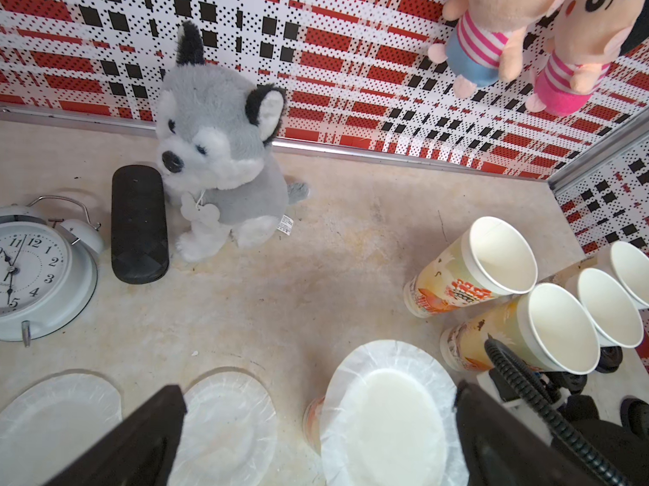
depth of the grey plush dog located at x=215, y=153 - 0.26 metres.
measured depth of pixel x=206, y=174 - 0.27 metres.
pixel x=75, y=87 z-depth - 0.42 metres.
pixel x=218, y=178 depth estimate - 0.28 metres.
